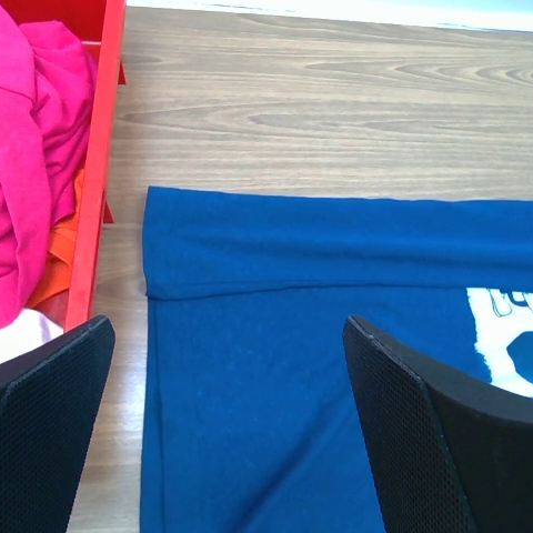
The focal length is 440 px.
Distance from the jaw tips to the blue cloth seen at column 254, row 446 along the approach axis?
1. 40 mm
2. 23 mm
2
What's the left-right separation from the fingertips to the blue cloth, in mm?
right by 14 mm
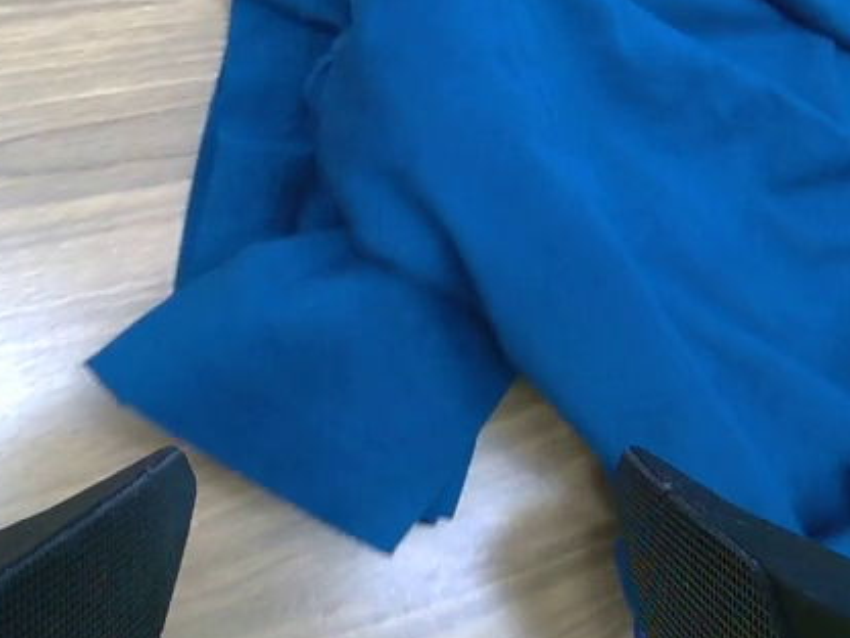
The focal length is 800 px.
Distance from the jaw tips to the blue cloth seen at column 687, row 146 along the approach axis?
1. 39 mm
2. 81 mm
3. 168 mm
3
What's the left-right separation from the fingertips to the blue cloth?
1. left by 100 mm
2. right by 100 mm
2
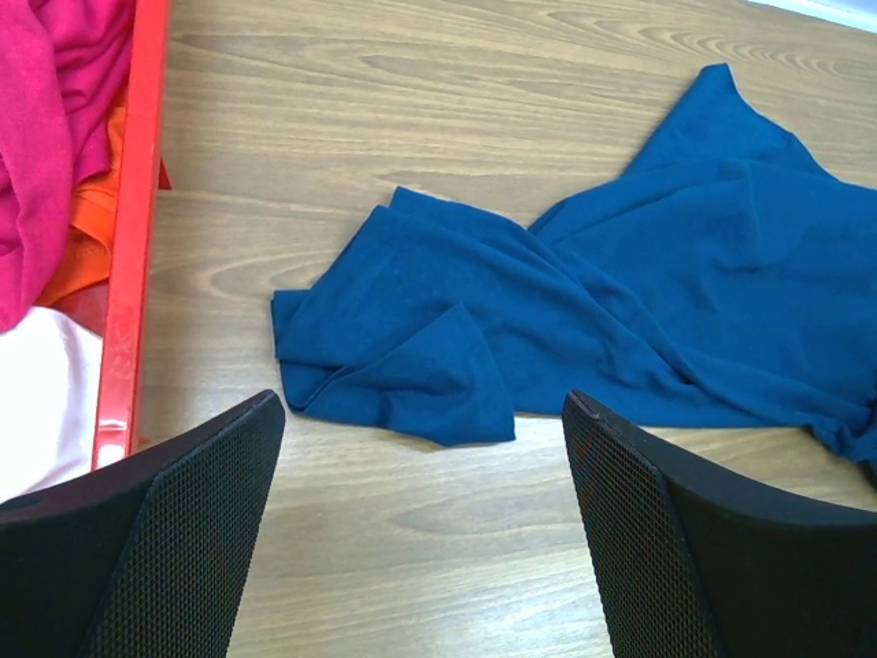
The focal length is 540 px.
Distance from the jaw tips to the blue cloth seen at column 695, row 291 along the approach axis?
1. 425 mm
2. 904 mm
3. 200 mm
3
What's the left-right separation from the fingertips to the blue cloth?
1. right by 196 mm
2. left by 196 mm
1
